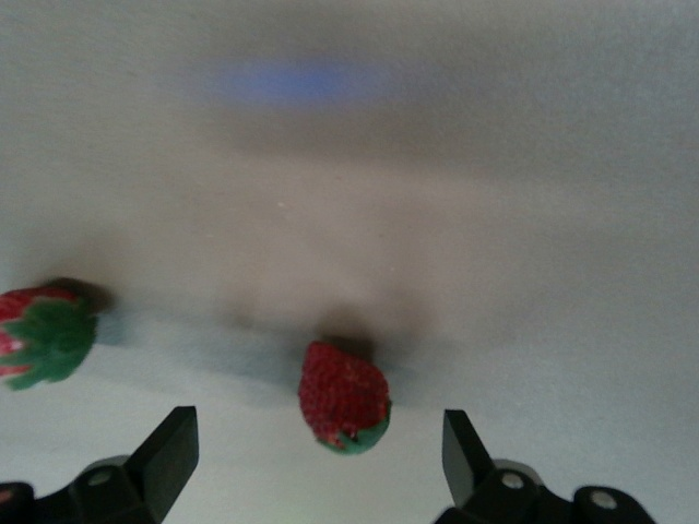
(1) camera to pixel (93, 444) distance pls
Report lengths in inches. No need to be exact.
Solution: I'd estimate 8 inches.
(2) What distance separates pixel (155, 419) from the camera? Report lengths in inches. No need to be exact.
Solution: 7 inches, roughly.
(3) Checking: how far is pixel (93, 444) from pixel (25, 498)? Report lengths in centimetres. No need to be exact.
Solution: The distance is about 12 centimetres.
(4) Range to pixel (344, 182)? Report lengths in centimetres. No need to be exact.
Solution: 12 centimetres.
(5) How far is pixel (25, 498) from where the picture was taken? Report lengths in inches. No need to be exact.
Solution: Depth: 4 inches.
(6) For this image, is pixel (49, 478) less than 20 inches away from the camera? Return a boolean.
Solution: true
